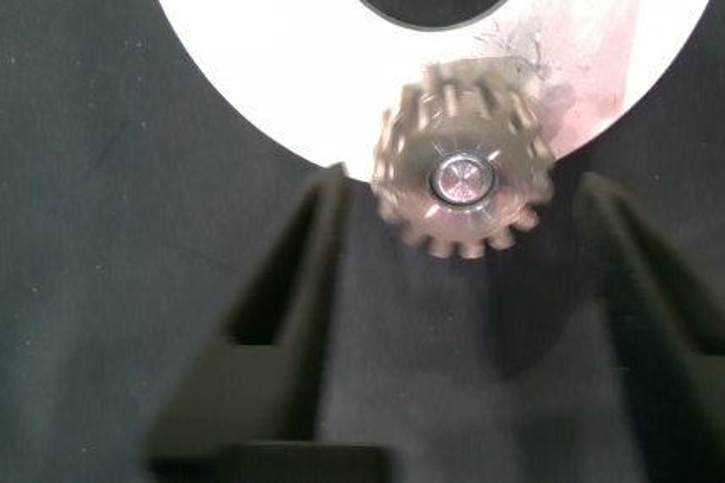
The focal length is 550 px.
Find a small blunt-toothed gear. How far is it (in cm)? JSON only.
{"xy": [460, 179], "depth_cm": 11.9}
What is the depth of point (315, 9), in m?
0.133
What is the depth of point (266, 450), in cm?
6.4
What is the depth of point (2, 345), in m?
0.190
